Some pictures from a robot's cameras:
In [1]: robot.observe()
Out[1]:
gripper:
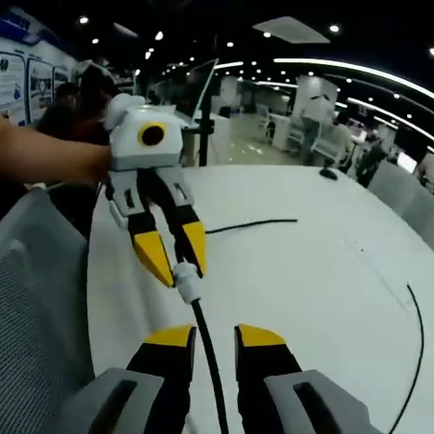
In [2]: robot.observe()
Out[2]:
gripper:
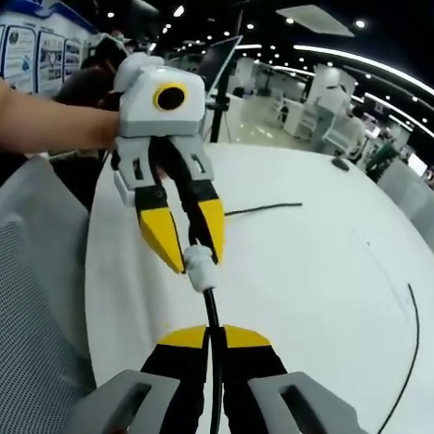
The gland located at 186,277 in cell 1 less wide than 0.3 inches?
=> No
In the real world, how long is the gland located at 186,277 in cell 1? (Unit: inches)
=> About 1.2 inches
